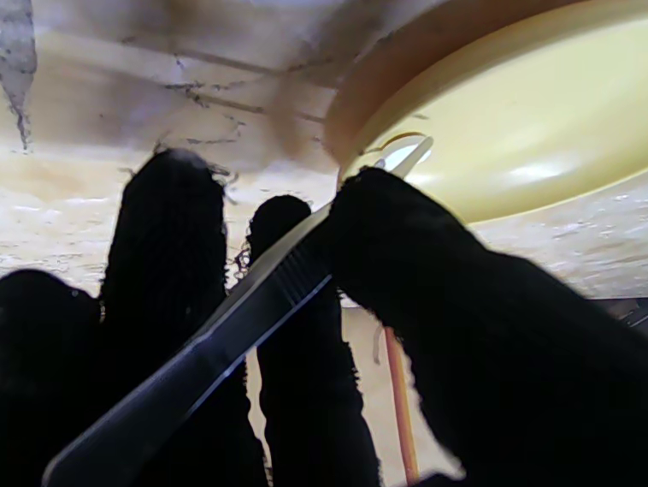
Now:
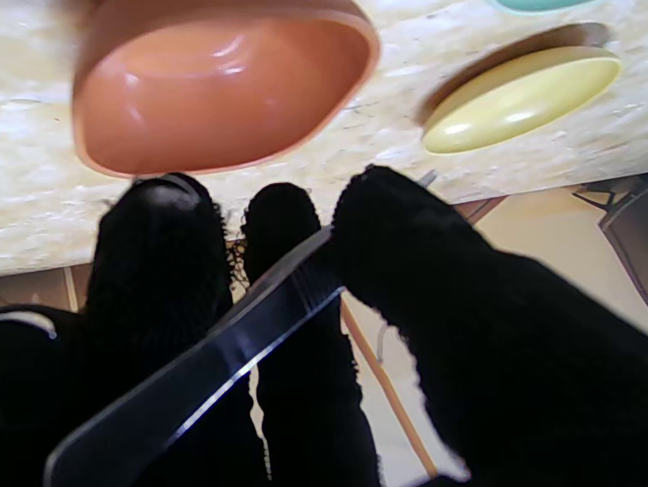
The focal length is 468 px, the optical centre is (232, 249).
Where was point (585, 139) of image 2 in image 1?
[600, 242]
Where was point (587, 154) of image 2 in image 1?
[594, 264]
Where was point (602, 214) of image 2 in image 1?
hidden
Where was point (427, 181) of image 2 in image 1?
hidden
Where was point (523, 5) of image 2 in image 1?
out of view
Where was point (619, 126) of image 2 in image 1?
out of view
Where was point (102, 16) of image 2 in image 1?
out of view
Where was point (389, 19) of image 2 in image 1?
out of view
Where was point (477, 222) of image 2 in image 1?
hidden
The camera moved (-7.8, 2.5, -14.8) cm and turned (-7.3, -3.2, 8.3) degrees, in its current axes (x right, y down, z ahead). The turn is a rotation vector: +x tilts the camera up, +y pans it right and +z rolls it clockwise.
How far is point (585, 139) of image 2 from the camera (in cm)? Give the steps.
Match in image 1: (600, 242)
Lens distortion: small
With the camera's turn undone = (600, 242) rotated by (7.3, 3.2, -8.3) degrees = (642, 121)
Shift in x = 642 - 585 = 57 px
Pixels from centre = 642 - 232 = 410 px
Depth = (focal length × move right - pixels from centre × move ahead) / shift = (468 × (-7.8) - 410 × (-14.8)) / 57 = (-3650.4 - (-6068)) / 57 = 2417.6 / 57 = 42.4 cm
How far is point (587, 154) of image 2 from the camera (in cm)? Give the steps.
Match in image 1: (594, 264)
Lens distortion: small
With the camera's turn undone = (594, 264) rotated by (7.3, 3.2, -8.3) degrees = (636, 146)
Shift in x = 636 - 587 = 49 px
Pixels from centre = 636 - 232 = 404 px
Depth = (focal length × move right - pixels from centre × move ahead) / shift = (468 × (-7.8) - 404 × (-14.8)) / 49 = (-3650.4 - (-5979.2)) / 49 = 2328.8 / 49 = 47.5 cm
